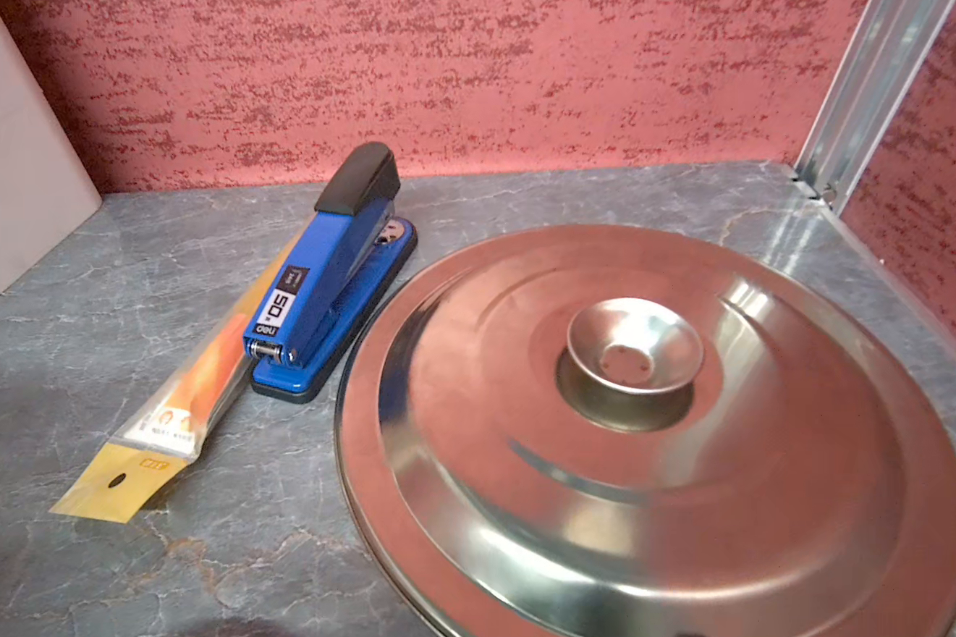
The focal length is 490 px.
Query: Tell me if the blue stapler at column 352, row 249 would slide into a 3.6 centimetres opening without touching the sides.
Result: no
